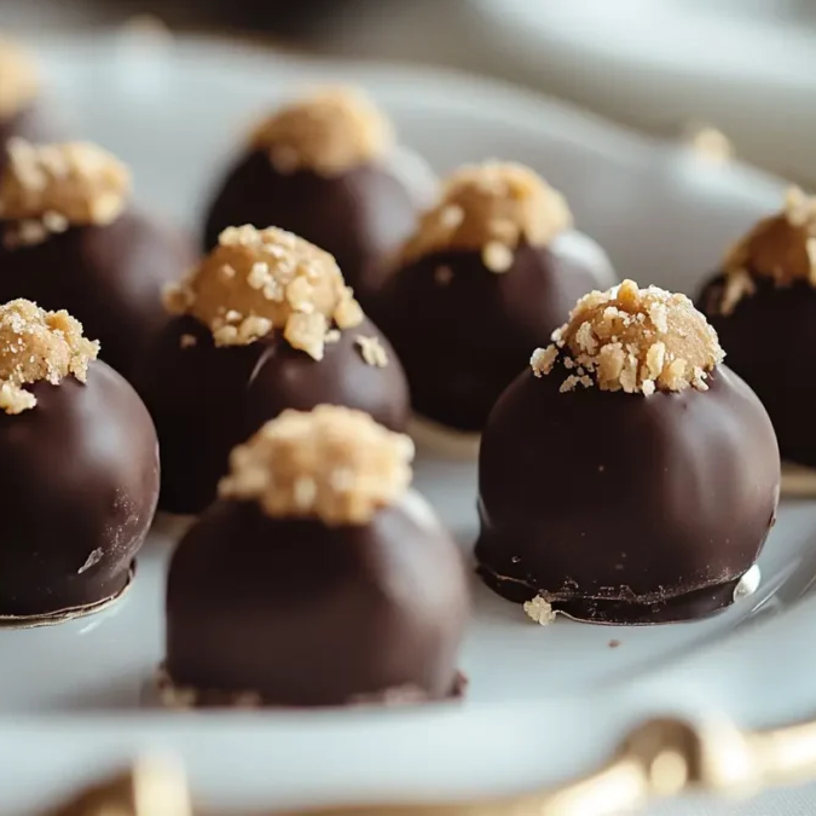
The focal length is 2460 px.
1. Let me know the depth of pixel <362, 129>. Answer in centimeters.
34.1
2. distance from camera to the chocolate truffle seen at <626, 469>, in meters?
0.257
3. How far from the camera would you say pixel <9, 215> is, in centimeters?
31.8
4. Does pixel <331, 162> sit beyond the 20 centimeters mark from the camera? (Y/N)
Y
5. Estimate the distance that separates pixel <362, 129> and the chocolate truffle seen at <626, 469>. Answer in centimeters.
9.8
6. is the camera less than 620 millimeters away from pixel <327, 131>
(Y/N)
Y
